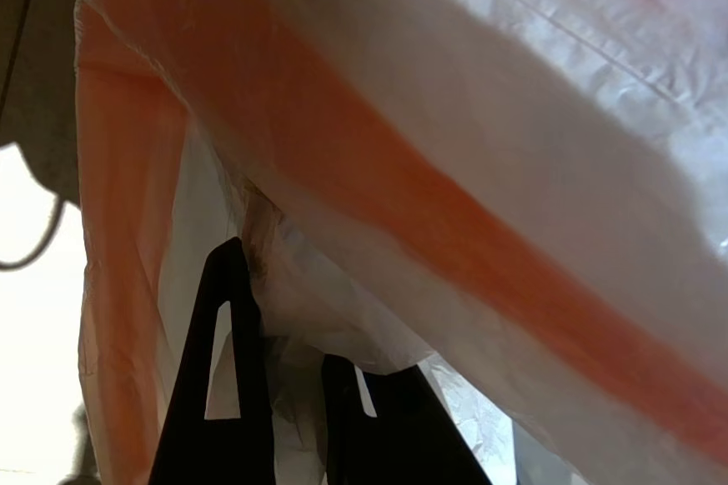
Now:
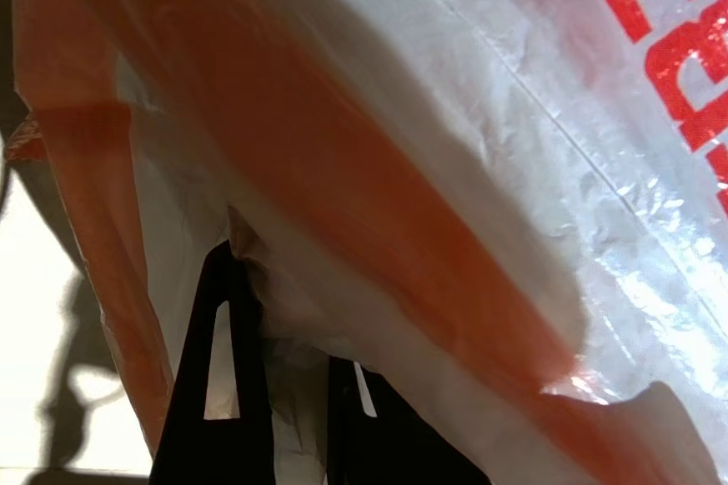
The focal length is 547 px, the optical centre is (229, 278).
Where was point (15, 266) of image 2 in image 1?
[58, 270]
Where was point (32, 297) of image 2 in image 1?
[73, 302]
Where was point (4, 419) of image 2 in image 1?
[38, 423]
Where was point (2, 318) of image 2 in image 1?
[43, 322]
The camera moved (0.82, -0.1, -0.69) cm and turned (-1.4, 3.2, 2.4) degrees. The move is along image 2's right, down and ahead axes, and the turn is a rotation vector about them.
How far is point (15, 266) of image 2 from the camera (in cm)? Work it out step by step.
Match in image 1: (58, 270)
Lens distortion: small
Corrected for the turn = (58, 270) rotated by (1.4, -3.2, -2.4) degrees = (23, 264)
Disparity in x = 23 - 15 = 8 px, too small to triangulate
Depth by eye ≈ 37.4 cm
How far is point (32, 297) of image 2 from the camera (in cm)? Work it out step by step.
Match in image 1: (73, 302)
Lens distortion: small
Corrected for the turn = (73, 302) rotated by (1.4, -3.2, -2.4) degrees = (40, 296)
Disparity in x = 40 - 32 = 8 px, too small to triangulate
Depth by eye ≈ 38.7 cm
